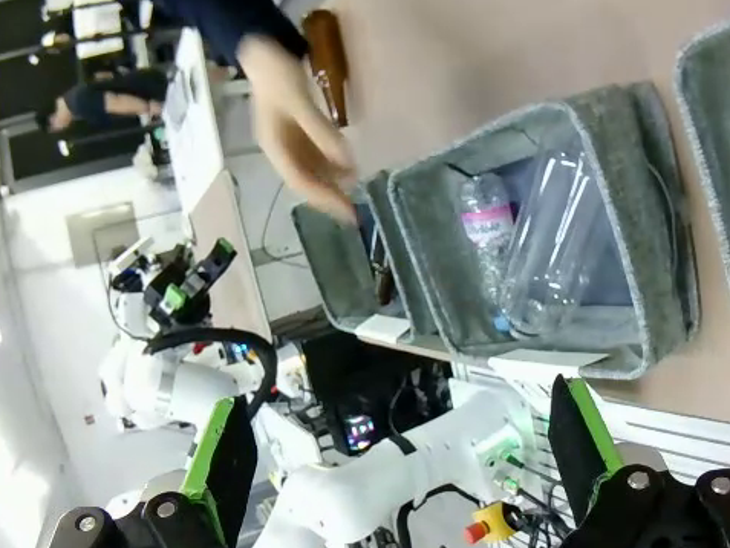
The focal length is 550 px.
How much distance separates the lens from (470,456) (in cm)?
88.9

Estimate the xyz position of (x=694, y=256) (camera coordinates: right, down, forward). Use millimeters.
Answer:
(268, -14, 400)

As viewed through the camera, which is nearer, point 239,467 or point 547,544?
point 239,467

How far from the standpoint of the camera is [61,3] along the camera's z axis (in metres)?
4.02

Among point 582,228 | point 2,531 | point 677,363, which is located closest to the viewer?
point 677,363

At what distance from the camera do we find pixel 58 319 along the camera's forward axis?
4.94 meters

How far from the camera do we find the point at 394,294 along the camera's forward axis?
923 mm

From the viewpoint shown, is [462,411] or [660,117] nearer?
[660,117]

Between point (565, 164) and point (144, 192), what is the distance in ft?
17.33

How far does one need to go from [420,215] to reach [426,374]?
178.7cm

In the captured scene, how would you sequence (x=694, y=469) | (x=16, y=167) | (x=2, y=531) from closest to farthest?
(x=694, y=469)
(x=2, y=531)
(x=16, y=167)

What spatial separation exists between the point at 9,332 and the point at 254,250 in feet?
11.60

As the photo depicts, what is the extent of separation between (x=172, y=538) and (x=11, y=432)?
443.5 centimetres

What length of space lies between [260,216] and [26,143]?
12.182 ft

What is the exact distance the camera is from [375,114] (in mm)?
815

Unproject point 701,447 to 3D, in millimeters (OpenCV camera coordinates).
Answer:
(415, 216, 578)

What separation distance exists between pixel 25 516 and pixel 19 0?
4388 mm

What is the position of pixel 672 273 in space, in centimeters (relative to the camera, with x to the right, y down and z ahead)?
(24.2, 0.0, 39.3)

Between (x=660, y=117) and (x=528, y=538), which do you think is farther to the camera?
(x=528, y=538)

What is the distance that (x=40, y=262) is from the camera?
15.755 ft

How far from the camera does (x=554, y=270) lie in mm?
554

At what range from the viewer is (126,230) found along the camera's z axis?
16.980ft

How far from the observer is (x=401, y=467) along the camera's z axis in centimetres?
84.3
